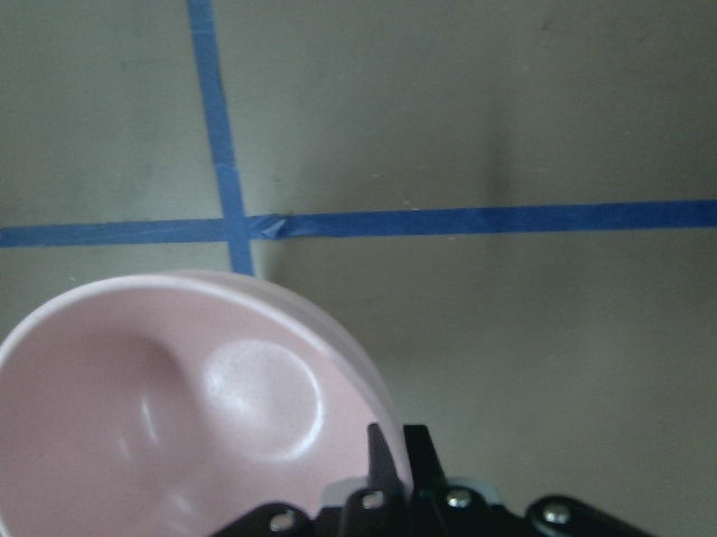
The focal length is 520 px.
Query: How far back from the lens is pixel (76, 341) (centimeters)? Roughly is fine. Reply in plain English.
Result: Maybe 15 centimetres.
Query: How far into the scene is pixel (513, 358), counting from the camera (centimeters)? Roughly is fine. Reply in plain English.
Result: Close to 21 centimetres.
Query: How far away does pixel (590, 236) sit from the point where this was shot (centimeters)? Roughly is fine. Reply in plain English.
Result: 19 centimetres or so.
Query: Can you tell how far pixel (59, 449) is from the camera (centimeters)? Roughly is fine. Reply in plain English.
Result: Roughly 15 centimetres.
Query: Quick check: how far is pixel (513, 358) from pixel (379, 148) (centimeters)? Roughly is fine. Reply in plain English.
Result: About 10 centimetres, straight-line.
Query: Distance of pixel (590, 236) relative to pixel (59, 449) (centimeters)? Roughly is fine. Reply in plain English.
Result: I get 19 centimetres.
